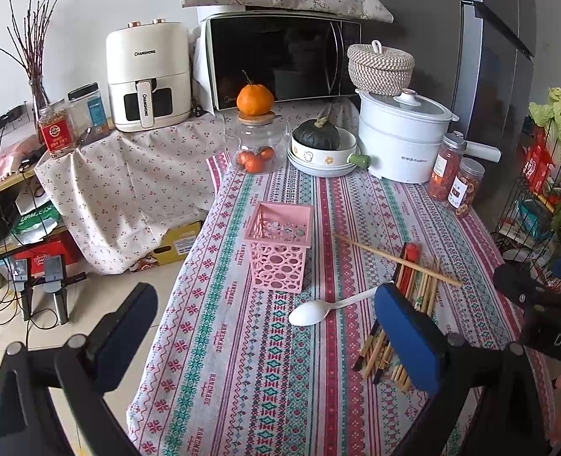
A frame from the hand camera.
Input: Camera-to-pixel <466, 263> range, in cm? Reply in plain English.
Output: About 37.4 cm from the camera.
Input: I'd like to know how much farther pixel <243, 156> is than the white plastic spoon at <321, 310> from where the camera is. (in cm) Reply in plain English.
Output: Depth difference is 25.4 cm.
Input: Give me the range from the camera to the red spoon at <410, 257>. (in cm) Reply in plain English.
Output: I'd say 38.2 cm.
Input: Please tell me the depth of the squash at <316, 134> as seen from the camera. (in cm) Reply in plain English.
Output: Maybe 52.1 cm.
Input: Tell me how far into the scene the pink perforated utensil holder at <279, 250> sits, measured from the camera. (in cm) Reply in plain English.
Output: Estimated at 30.2 cm.
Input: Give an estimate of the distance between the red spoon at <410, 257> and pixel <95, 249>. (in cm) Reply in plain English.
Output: 80.8 cm
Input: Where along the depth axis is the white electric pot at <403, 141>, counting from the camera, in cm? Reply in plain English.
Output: Close to 47.3 cm.
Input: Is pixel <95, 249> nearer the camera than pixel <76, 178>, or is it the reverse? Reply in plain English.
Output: Pixel <76, 178> is nearer.
